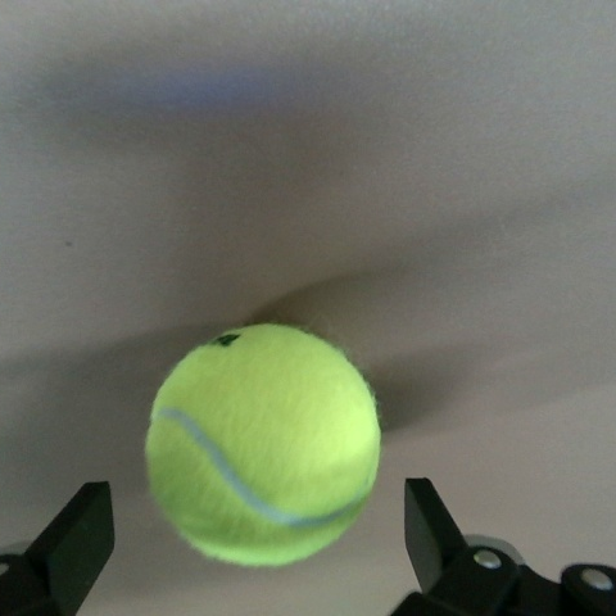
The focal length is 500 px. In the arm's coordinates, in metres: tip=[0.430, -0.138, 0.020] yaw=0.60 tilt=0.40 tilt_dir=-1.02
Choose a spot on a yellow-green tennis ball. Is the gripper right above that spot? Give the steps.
Yellow-green tennis ball: at (263, 436)
Going straight down, the gripper lands at: (263, 431)
Gap right in the picture ≈ 0.004 m
Gap up in the picture ≈ 0.045 m
Picture right, in the arm's axes = (cos(yaw), sin(yaw)) = (cos(0.60), sin(0.60)) = (0.825, 0.565)
Picture up, in the arm's axes = (-sin(yaw), cos(yaw)) = (-0.565, 0.825)
Move = gap right × picture right + gap up × picture up = 0.004 × (0.825, 0.565) + 0.045 × (-0.565, 0.825) = (-0.022, 0.039) m
Target = tip + move = (0.430, -0.138) + (-0.022, 0.039) = (0.408, -0.099) m
Length of the move = √((-0.022)² + 0.039²) = 0.045 m
Lined up (within 0.02 m)? 0.045 ≥ 0.02, so no
